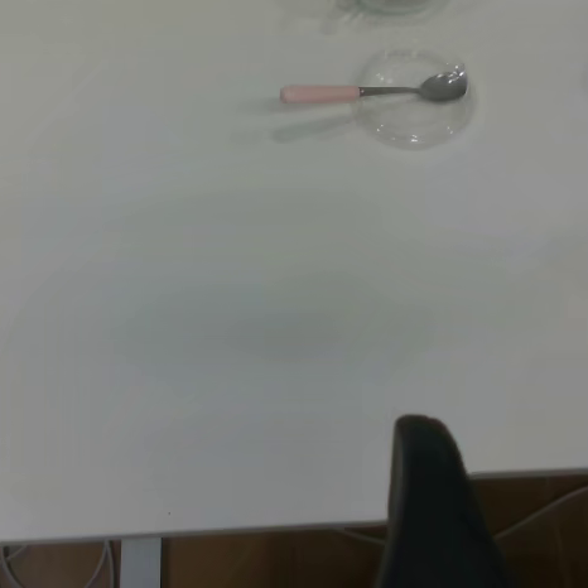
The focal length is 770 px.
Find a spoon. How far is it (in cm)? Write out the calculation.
Pixel: (444, 86)
Edges: (281, 88), (467, 86)
Size in the image = √((467 - 281)² + (88 - 86)²) = 186 px
Real size ≈ 13.6 cm
Distance from the camera = focal length × real size / size in the image = 770 × 13.6 / 186 = 56.3 cm
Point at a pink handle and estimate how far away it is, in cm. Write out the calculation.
Pixel: (293, 95)
Edges: (280, 94), (358, 94)
Size in the image = 358 - 280 = 78 px
Real size ≈ 5.8 cm
Distance from the camera = focal length × real size / size in the image = 770 × 5.8 / 78 = 57.3 cm
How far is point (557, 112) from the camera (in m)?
0.560
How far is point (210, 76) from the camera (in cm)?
58.3
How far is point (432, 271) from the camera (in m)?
0.510
